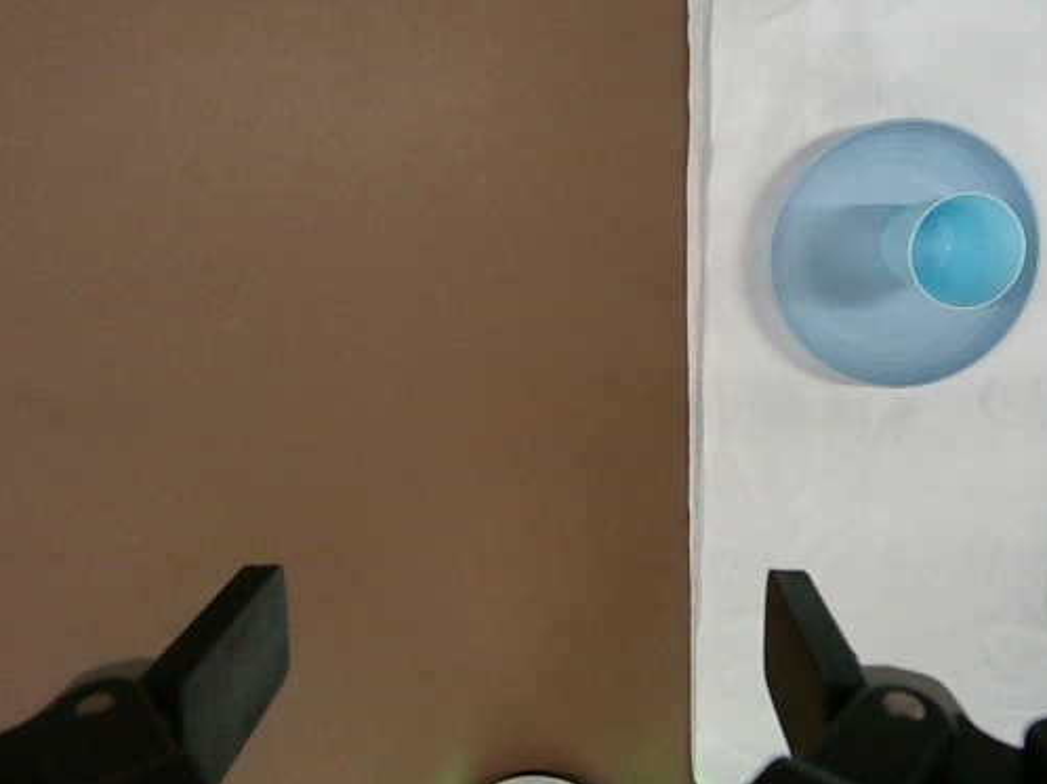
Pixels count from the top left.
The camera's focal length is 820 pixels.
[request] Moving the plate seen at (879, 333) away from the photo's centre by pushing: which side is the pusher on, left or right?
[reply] left
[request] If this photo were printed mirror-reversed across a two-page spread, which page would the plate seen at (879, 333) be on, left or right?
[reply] left
